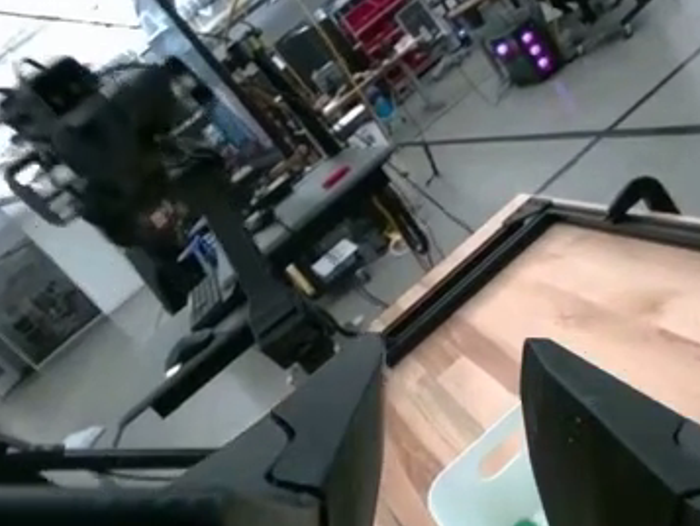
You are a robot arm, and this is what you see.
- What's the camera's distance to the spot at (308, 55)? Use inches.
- 201.9 in.
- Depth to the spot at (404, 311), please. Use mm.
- 925 mm.
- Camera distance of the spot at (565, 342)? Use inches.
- 25.0 in.
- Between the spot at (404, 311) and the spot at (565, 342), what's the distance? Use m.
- 0.321 m.
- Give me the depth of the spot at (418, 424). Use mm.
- 696 mm.
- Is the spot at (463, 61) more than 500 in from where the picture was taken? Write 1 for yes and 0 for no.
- 0
